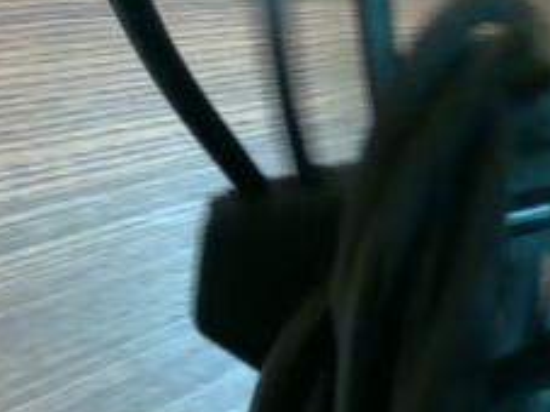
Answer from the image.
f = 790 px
The distance of the surface at 345,301 from the surface at 236,18 is about 26.2 centimeters.
Taking depth into account, the surface at 323,86 and the surface at 192,182 are 8.7 centimeters apart.
As far as I can tell, the surface at 323,86 is 34.9 centimeters from the camera.
